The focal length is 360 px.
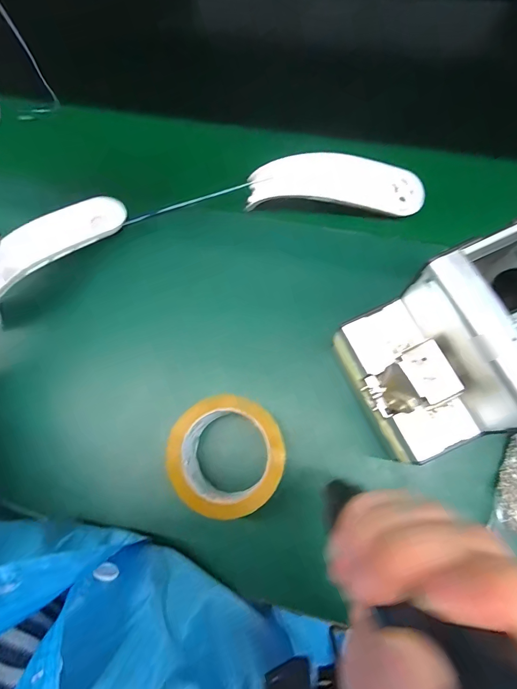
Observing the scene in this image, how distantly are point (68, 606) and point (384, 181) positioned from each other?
46.7 centimetres

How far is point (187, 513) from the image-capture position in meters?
0.360

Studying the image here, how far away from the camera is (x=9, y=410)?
403 mm

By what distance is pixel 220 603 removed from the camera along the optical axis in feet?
1.009

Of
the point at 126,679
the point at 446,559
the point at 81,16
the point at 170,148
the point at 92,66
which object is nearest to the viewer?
the point at 446,559

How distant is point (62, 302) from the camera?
1.402 feet

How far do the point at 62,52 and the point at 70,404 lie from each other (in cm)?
70.2

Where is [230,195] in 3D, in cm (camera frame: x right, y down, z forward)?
(-3.3, -17.5, 41.9)

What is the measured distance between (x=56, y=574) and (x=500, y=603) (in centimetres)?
24.0

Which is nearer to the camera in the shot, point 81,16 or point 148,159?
point 148,159

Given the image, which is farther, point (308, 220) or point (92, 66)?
point (92, 66)

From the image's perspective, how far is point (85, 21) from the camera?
0.637 meters

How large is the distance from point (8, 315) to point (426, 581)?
465mm

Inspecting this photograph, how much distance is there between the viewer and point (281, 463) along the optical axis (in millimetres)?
313

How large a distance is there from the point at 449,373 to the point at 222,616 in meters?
0.273

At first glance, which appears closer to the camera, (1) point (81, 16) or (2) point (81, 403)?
(2) point (81, 403)

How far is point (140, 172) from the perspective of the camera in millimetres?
520

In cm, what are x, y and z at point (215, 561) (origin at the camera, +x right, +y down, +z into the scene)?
(-4.0, 20.1, 32.9)

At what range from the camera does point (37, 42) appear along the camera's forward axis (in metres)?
0.649

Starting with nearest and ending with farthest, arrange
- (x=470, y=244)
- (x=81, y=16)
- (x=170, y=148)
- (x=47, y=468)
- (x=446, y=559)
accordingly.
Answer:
(x=446, y=559) < (x=470, y=244) < (x=47, y=468) < (x=170, y=148) < (x=81, y=16)

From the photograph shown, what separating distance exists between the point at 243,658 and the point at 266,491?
128mm

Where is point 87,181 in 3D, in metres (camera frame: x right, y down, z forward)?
(-0.249, -0.237, 0.521)

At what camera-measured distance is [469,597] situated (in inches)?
4.10
